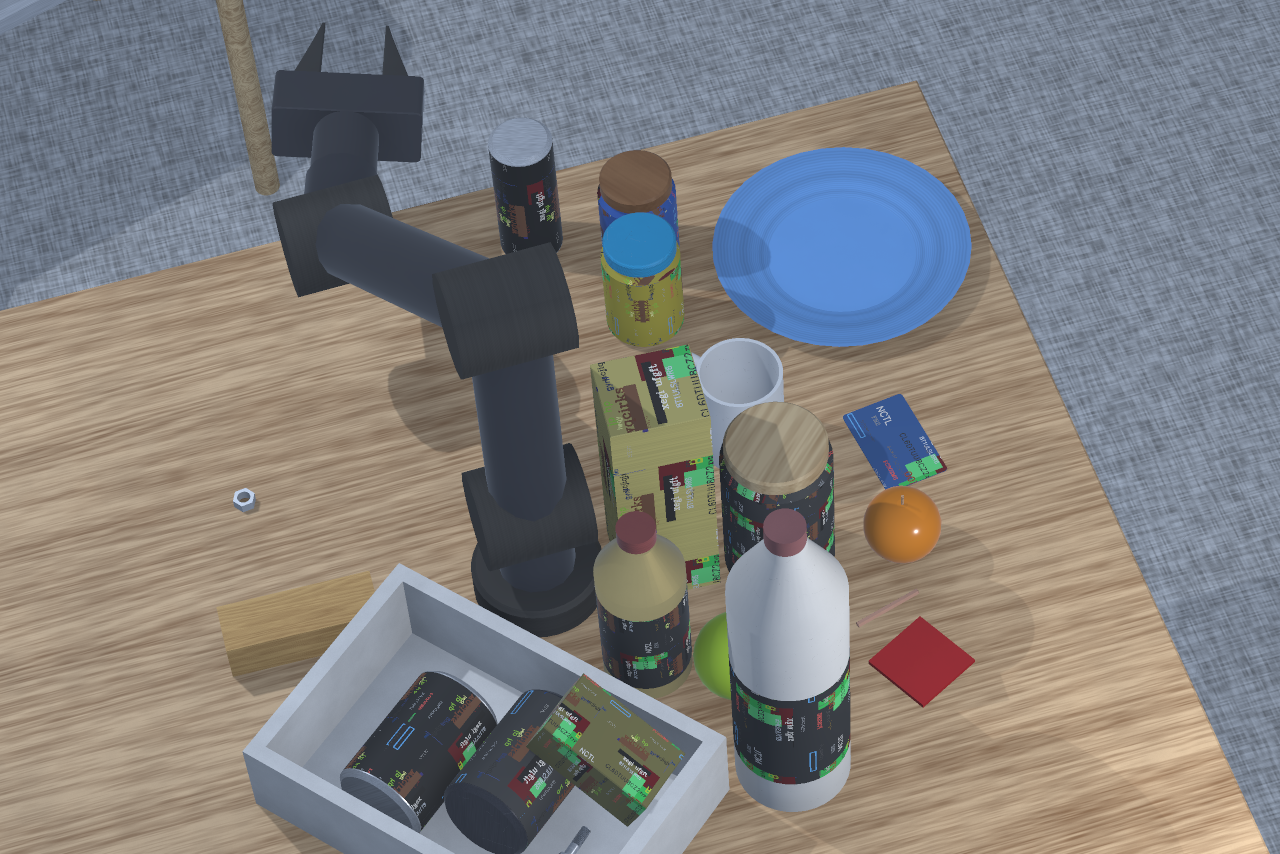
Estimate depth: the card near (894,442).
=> I'd estimate 2.92 meters.
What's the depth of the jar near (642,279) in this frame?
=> The jar near (642,279) sits about 2.92 meters away.
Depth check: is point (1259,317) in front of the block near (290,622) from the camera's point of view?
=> No.
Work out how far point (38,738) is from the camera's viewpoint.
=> Roughly 2.80 meters.
